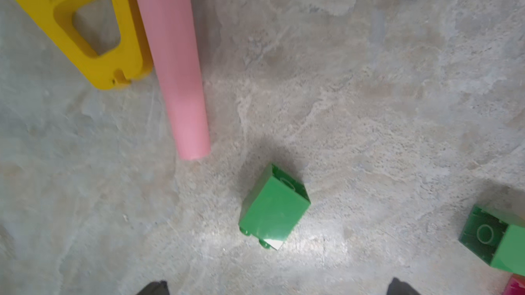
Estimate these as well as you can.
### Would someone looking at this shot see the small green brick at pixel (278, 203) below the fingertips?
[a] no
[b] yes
a

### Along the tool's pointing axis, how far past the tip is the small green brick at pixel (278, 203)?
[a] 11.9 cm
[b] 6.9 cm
b

